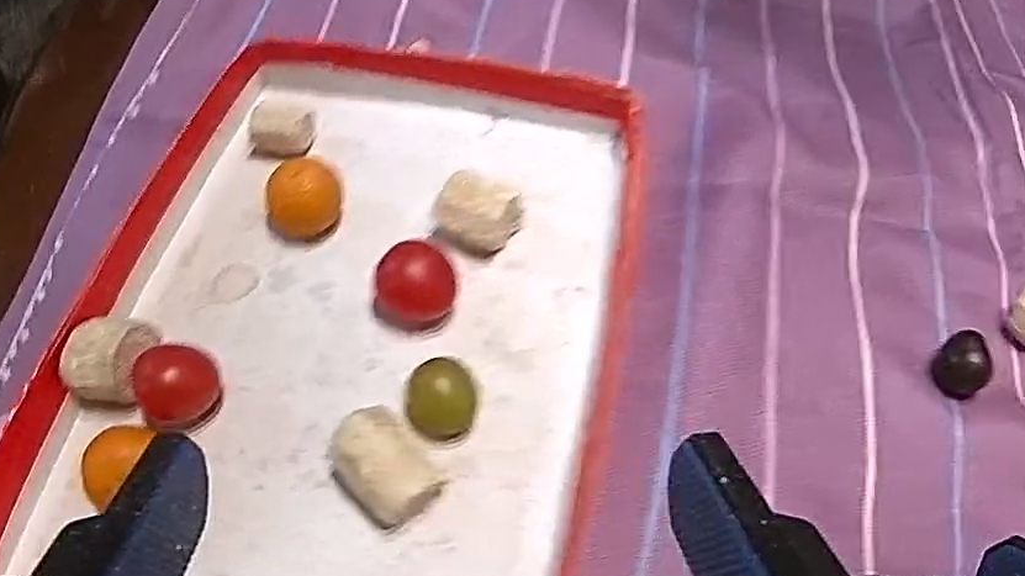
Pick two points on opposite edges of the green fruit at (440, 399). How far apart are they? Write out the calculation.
Physical span ≈ 2.9 cm
Edges: (440, 358), (440, 439)
Apparent span = 439 − 358 = 81 px
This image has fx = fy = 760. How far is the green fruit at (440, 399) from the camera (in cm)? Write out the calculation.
Depth = focal length × physical span ÷ apparent span = 760 × 2.9 ÷ 81 = 27.2 cm
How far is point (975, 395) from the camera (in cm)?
26.2
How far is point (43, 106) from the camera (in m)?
0.454
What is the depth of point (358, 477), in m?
0.238
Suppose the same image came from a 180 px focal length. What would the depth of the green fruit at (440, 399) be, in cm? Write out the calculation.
Depth = focal length × physical span ÷ apparent span = 180 × 2.9 ÷ 81 = 6.4 cm
